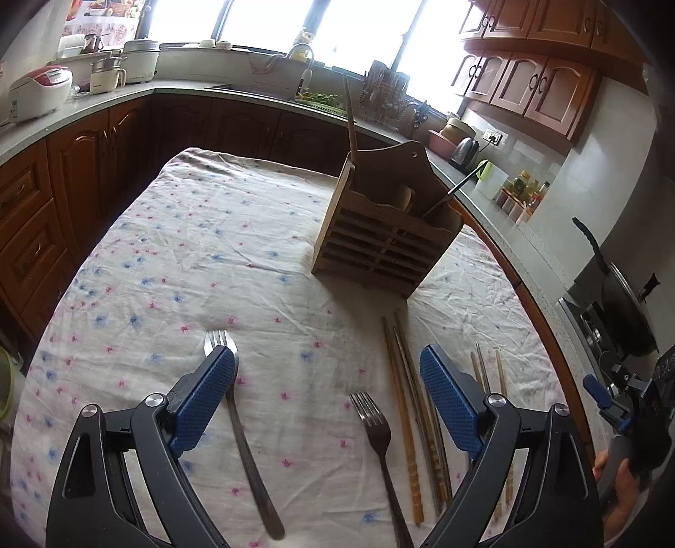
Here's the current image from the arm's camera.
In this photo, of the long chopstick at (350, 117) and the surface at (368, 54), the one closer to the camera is the long chopstick at (350, 117).
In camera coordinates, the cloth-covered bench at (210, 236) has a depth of 30.7 centimetres.
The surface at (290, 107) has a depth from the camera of 102.2 centimetres.
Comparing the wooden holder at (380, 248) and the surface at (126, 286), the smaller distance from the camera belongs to the surface at (126, 286).
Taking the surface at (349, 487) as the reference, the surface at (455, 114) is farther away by 136.1 centimetres.
